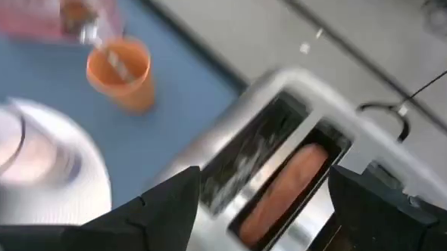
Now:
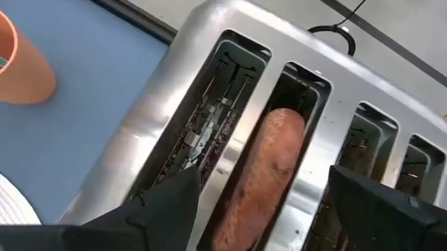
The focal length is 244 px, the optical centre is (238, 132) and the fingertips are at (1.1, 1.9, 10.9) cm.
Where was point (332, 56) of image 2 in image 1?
[360, 122]
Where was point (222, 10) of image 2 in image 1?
[285, 76]
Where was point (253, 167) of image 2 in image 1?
[282, 176]
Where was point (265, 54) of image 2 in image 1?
[306, 112]
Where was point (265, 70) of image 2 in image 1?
[303, 122]
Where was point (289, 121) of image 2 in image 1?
[314, 155]
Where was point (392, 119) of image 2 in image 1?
[398, 180]
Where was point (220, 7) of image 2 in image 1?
[284, 73]
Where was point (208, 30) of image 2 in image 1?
[270, 89]
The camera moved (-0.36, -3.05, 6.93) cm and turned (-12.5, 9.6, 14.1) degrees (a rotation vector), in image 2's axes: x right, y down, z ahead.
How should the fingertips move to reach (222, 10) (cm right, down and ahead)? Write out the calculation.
Match in image 1: (285, 76)
Lens distortion: small
With the camera's turn undone = (285, 76) rotated by (12.5, -9.6, -14.1) degrees = (223, 12)
Shift in y = 12 - 10 = 2 px, too small to triangulate
Estimated depth ≈ 16.8 cm
Right of the camera = (x - centre x) · depth / focal length = (222 - 238) · 16.8 / 244 = -1.1 cm
Down from the camera = (y - centre y) · depth / focal length = (10 - 132) · 16.8 / 244 = -8.4 cm
From the fingertips = (right, down, depth) - fingertips = (-1.1, -8.4, 16.8) - (1.1, 1.9, 10.9) = (-2.2, -10.3, 5.9) cm
Would the fingertips close on that exact spot? no
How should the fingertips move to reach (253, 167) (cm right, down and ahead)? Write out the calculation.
Match in image 1: (282, 176)
Lens distortion: small
With the camera's turn undone = (282, 176) rotated by (12.5, -9.6, -14.1) degrees = (243, 116)
Shift in y = 116 - 167 = -51 px
Pixels from centre = 116 - 132 = -16 px
Depth = (focal length · move down - pixels from centre · move ahead) / shift = (244 · (-3.05) - (-16) · 6.93) / (-51) = (-744.2 - (-110.88)) / (-51) = -633.32 / (-51) = 12.4 cm
Right of the camera = (x - centre x) · depth / focal length = (253 - 238) · 12.4 / 244 = 0.8 cm
Down from the camera = (y - centre y) · depth / focal length = (167 - 132) · 12.4 / 244 = 1.8 cm
From the fingertips = (right, down, depth) - fingertips = (0.8, 1.8, 12.4) - (1.1, 1.9, 10.9) = (-0.3, -0.1, 1.5) cm
Would the fingertips close on that exact spot? maybe
